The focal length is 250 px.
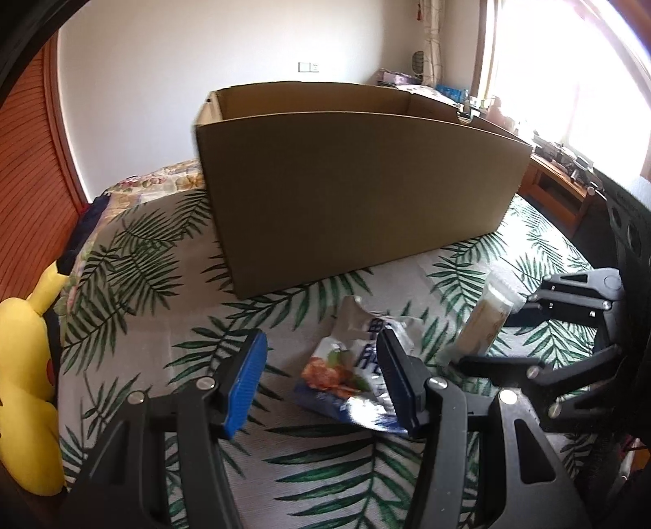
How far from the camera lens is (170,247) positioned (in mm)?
209

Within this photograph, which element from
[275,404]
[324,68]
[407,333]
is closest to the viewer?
[275,404]

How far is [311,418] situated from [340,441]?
21 mm

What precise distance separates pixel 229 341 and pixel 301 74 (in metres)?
2.022

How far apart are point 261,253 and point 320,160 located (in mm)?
65

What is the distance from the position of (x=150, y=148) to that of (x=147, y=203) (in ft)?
5.681

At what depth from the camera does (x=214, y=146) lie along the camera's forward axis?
0.299 ft

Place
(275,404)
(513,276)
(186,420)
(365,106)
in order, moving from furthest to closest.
(365,106) → (513,276) → (275,404) → (186,420)

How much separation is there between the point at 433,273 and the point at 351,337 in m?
0.105

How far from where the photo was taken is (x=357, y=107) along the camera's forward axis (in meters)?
0.308

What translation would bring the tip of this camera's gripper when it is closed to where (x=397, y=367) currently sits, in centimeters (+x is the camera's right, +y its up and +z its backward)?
(2.8, -0.2, 4.4)

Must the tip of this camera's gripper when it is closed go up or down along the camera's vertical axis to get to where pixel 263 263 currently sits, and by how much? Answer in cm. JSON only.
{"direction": "up", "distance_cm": 3.9}

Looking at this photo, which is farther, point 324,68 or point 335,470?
point 324,68

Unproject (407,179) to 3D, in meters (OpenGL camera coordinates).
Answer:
(0.052, 0.057, -0.144)

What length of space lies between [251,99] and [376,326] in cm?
29.9

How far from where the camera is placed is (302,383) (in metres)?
0.120

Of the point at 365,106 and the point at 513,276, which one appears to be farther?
the point at 365,106

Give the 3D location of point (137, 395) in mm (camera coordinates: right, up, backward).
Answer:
(-64, -43, -60)

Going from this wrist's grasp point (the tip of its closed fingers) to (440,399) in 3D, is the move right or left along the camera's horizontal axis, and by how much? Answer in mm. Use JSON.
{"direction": "right", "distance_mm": 38}

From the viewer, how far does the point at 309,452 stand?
0.106 m

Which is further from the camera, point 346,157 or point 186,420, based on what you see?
point 346,157

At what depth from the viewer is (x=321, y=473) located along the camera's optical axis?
9.8cm

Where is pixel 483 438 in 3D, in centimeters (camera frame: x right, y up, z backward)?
(5.3, -5.6, -5.6)

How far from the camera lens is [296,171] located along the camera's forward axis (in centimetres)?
11.6

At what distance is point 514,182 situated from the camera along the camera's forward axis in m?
0.197

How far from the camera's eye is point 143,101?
3.571 ft

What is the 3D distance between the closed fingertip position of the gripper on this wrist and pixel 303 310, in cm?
4.3
